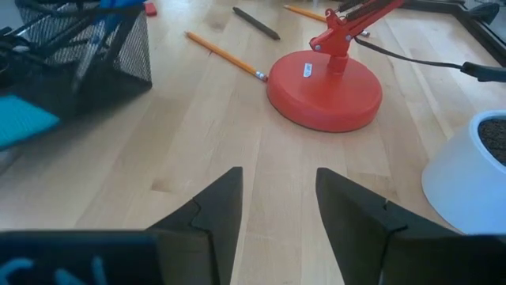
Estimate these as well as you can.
### is the orange pencil located at 243,66 closer to the camera than the white pot located at 464,174 or farther? one word please
Farther

### Answer down or up: on screen, which way is the white pot located at 464,174 from the orange pencil located at 243,66?
Down

### For avoiding the orange pencil located at 243,66, which lateral direction is correct for the gripper?
Right

### Would a person carrying the orange pencil located at 243,66 over to the white pot located at 464,174 have to move it toward the right or the left side of the photo?
Right

